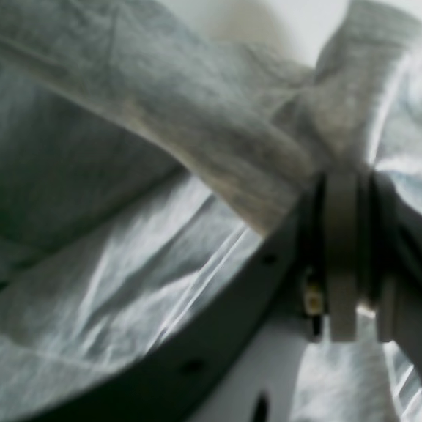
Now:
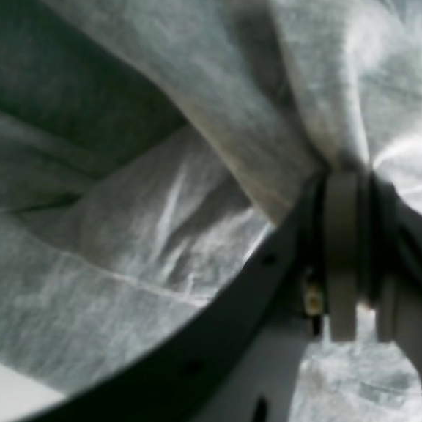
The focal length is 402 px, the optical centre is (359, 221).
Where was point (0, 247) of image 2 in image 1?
out of view
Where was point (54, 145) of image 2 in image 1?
out of view
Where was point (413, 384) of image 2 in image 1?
out of view
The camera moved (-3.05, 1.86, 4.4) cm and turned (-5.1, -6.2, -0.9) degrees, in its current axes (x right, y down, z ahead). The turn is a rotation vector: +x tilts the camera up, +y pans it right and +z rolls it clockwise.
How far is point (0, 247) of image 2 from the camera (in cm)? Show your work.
Same point in image 1: out of view, so can't triangulate
Estimated depth ≈ 16.0 cm
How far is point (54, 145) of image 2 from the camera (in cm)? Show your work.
Same point in image 1: out of view, so can't triangulate
Estimated depth ≈ 15.4 cm
